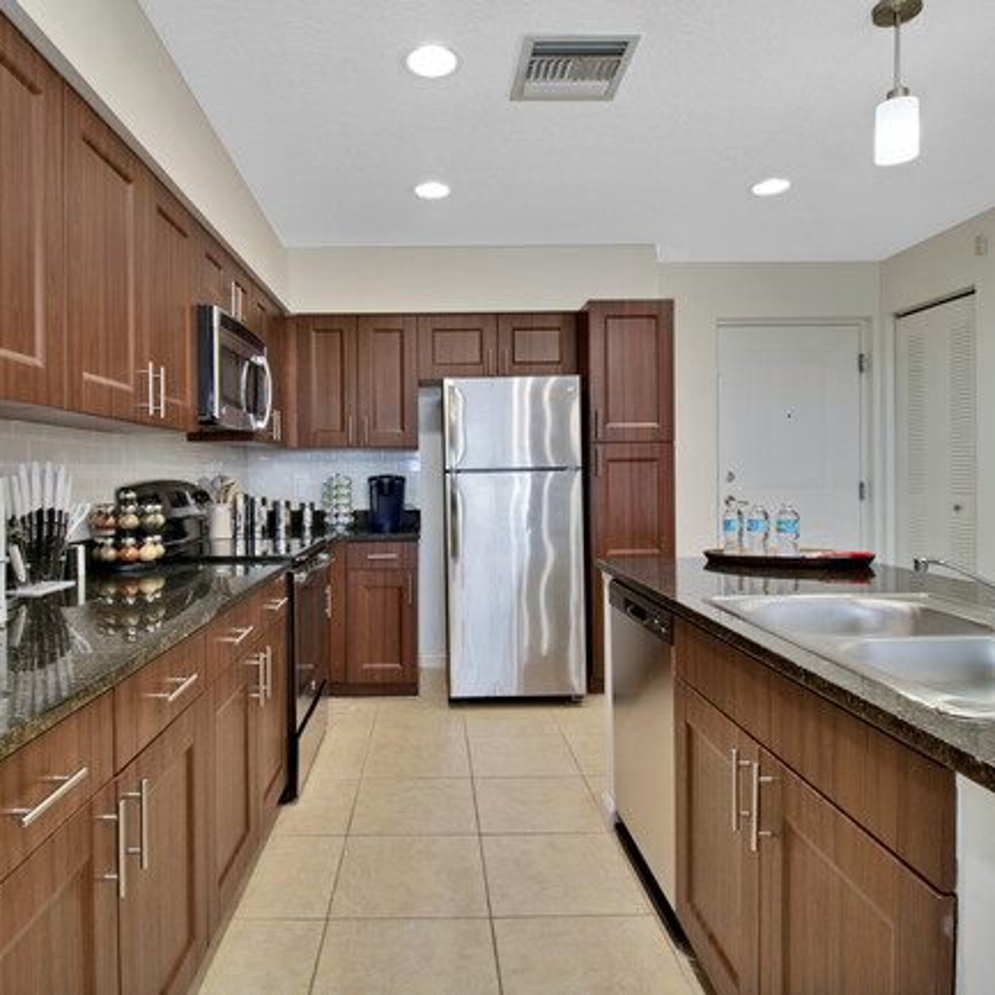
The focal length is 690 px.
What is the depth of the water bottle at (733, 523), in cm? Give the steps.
Edges: (733, 495), (732, 552)
Physical size ≈ 19.7 cm
Apparent size = sqrt((733 - 732)^2 + (552 - 495)^2) = 57 px
Depth = focal length * physical size / apparent size = 690 * 19.7 / 57 = 238.5 cm
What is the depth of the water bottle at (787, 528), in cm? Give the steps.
Edges: (787, 503), (787, 555)
Physical size ≈ 18.1 cm
Apparent size = 555 - 503 = 52 px
Depth = focal length * physical size / apparent size = 690 * 18.1 / 52 = 240.2 cm
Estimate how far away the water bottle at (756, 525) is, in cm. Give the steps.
Edges: (758, 503), (755, 554)
Physical size ≈ 17.6 cm
Apparent size = sqrt((758 - 755)^2 + (554 - 503)^2) = 51 px
Depth = focal length * physical size / apparent size = 690 * 17.6 / 51 = 238.1 cm
